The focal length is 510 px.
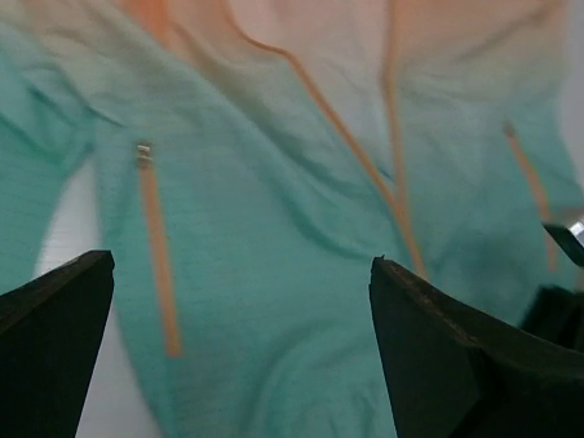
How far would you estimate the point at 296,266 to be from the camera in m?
0.403

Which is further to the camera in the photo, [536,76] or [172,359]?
[536,76]

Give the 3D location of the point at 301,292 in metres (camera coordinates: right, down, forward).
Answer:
(0.007, 0.058, 0.401)

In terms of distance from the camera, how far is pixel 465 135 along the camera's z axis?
473 millimetres

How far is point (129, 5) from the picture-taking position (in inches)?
14.11

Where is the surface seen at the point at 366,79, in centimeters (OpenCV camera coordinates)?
(6.5, -12.3, 44.8)

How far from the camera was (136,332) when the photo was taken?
1.124ft

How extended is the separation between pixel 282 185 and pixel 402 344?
28.9cm

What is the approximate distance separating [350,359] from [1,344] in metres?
0.354

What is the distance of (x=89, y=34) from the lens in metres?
0.339

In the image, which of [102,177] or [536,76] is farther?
[536,76]

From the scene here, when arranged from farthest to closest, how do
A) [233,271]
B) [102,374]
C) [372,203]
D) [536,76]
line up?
[536,76], [372,203], [233,271], [102,374]

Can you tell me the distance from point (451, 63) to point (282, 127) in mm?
201

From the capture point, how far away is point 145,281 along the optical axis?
0.350m

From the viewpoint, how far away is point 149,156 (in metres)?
0.363

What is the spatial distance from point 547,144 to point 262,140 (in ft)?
1.122

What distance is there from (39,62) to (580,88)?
0.578 meters

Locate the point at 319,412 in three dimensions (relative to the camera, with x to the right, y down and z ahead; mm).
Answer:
(21, 150, 397)

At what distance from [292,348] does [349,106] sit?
204mm

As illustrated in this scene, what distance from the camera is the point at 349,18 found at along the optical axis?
0.450m

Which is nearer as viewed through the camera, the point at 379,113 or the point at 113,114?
the point at 113,114

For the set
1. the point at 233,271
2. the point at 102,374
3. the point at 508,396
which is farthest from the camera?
the point at 233,271

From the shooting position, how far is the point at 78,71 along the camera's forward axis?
1.107ft
